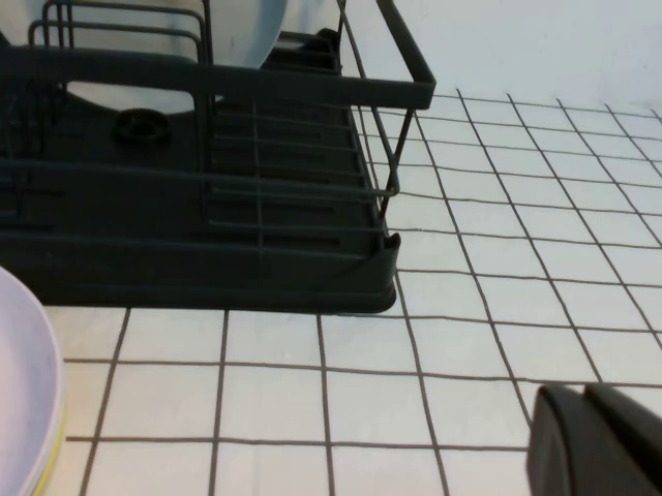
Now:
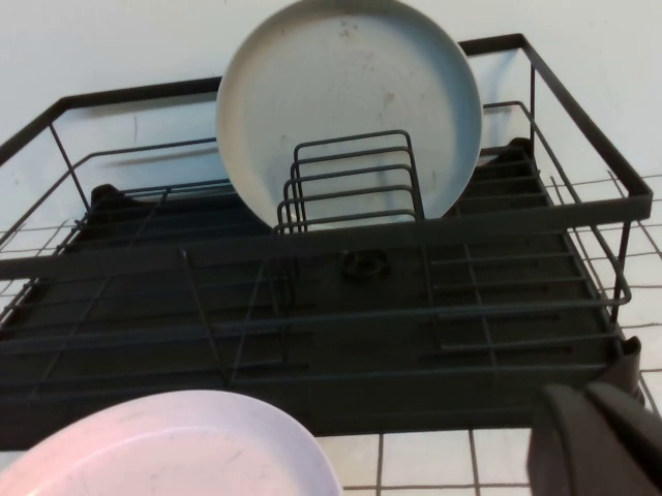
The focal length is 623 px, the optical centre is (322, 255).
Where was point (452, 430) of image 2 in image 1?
[207, 309]
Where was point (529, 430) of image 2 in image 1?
[287, 314]
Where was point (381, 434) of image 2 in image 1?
[128, 308]
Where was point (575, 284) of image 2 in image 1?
[353, 179]
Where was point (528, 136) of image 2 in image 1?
[336, 28]
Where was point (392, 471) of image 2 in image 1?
[134, 346]
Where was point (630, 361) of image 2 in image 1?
[388, 255]
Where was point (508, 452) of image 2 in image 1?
[260, 334]
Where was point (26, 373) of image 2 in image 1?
out of view
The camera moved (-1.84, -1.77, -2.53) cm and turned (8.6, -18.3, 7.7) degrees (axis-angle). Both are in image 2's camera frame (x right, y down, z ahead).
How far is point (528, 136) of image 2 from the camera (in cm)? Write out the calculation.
Same point in image 1: (336, 28)
Lens distortion: small
Without the rotation = (336, 28) rotated by (-8.6, 18.3, -7.7) degrees = (513, 107)
Shift in y = 107 - 136 = -29 px
Pixels from centre = 107 - 255 = -148 px
Depth = (focal length * move down - pixels from centre * move ahead) / shift = (623 * (-1.77) - (-148) * (-2.53)) / (-29) = (-1102.71 - 374.44) / (-29) = -1477.15 / (-29) = 50.9 cm
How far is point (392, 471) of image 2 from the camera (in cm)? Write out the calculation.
Same point in image 1: (134, 346)
Lens distortion: small
Without the rotation = (134, 346) rotated by (-8.6, 18.3, -7.7) degrees = (355, 450)
Shift in x = 355 - 392 = -37 px
Pixels from centre = 355 - 322 = 33 px
Depth = (focal length * move right - pixels from centre * move ahead) / shift = (623 * (-1.84) - 33 * (-2.53)) / (-37) = (-1146.32 - (-83.49)) / (-37) = -1062.83 / (-37) = 28.7 cm
